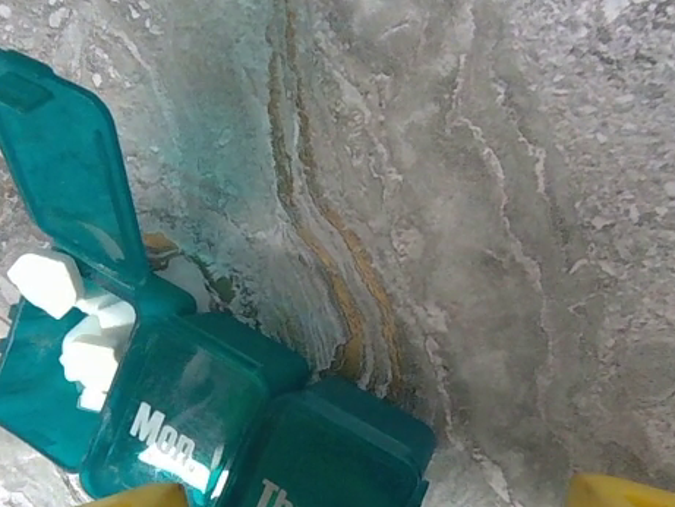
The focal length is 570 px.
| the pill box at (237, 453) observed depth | 98 millimeters. |
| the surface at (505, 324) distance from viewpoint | 106 millimeters. |
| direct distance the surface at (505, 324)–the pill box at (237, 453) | 54 millimeters. |
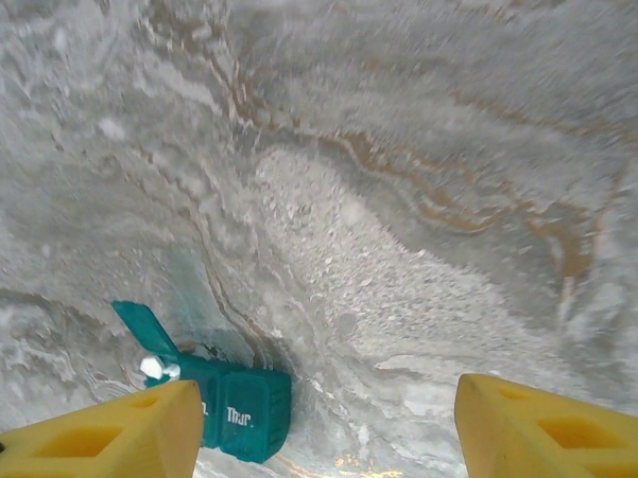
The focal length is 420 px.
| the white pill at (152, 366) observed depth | 227 millimeters. |
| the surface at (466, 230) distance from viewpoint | 178 millimeters. |
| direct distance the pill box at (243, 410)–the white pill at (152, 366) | 64 millimeters. |
